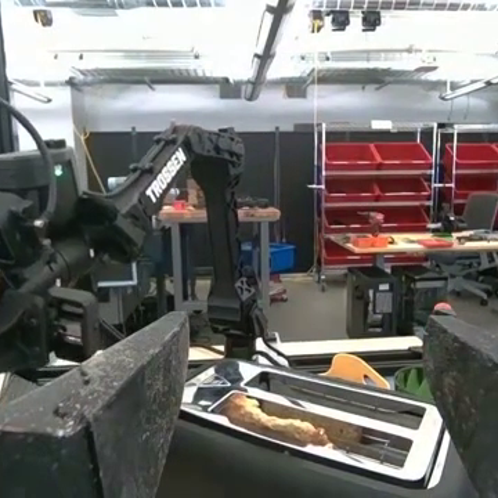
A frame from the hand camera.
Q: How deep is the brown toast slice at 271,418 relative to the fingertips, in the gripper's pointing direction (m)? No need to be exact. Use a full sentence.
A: Measured along the approach axis, the fingertips are short of the brown toast slice at 271,418 by 0.13 metres.
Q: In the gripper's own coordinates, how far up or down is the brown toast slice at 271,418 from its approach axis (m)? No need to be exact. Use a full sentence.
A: The up/down offset of the brown toast slice at 271,418 from the tool axis, in the gripper's own frame, is 0.14 metres down.
